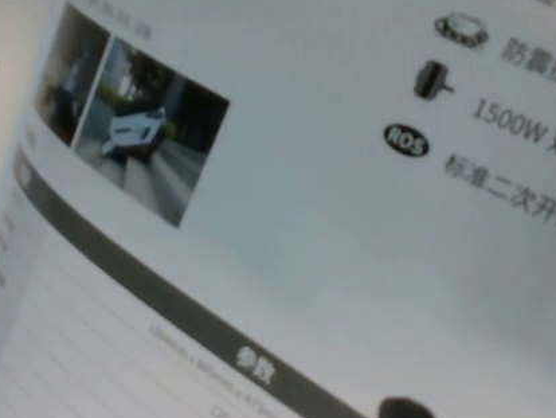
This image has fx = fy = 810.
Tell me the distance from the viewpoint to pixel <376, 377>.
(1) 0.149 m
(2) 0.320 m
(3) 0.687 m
1
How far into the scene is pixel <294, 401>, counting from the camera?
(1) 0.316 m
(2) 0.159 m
2
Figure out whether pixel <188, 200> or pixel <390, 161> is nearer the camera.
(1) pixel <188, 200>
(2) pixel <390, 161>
2
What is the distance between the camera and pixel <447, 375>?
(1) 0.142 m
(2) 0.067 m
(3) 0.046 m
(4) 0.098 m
1
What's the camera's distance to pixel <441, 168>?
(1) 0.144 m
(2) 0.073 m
1
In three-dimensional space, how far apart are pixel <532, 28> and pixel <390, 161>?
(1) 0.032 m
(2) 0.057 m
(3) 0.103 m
1
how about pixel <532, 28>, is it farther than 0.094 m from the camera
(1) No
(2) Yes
2
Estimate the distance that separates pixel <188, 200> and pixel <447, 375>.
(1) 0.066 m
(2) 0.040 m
1
